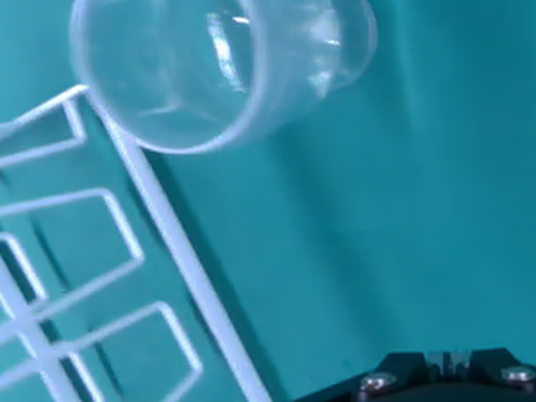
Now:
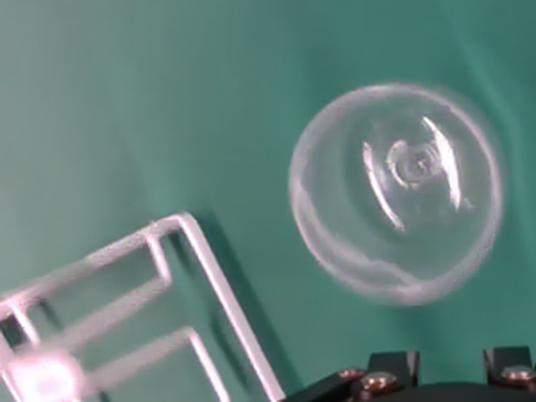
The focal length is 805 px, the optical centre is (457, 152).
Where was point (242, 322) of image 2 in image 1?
[152, 188]
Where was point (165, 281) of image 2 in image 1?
[85, 146]
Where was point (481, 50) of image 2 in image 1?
out of view
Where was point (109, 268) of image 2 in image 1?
[38, 132]
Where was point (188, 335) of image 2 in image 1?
[108, 197]
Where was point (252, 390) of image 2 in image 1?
[165, 252]
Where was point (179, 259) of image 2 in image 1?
[95, 126]
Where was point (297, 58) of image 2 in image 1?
out of view
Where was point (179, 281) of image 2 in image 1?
[97, 146]
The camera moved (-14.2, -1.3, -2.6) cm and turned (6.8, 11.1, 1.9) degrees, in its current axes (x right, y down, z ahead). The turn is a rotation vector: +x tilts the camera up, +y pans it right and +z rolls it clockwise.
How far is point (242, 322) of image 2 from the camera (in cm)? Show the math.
Same point in image 1: (152, 188)
Lens distortion: small
With the camera's turn undone = (152, 188) rotated by (-6.8, -11.1, -1.9) degrees = (-46, 308)
Parallax in x = -46 - 242 = -288 px
Pixels from centre = -46 - 457 = -503 px
Depth = (focal length * move right - pixels from centre * move ahead) / parallax = (805 * (-14.2) - (-503) * (-2.6)) / (-288) = (-11431 - 1307.8) / (-288) = -12738.8 / (-288) = 44.2 cm
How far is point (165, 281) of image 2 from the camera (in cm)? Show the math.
Same point in image 1: (85, 146)
Lens distortion: small
With the camera's turn undone = (85, 146) rotated by (-6.8, -11.1, -1.9) degrees = (-128, 264)
Parallax in x = -128 - 165 = -293 px
Pixels from centre = -128 - 457 = -585 px
Depth = (focal length * move right - pixels from centre * move ahead) / parallax = (805 * (-14.2) - (-585) * (-2.6)) / (-293) = (-11431 - 1521) / (-293) = -12952 / (-293) = 44.2 cm
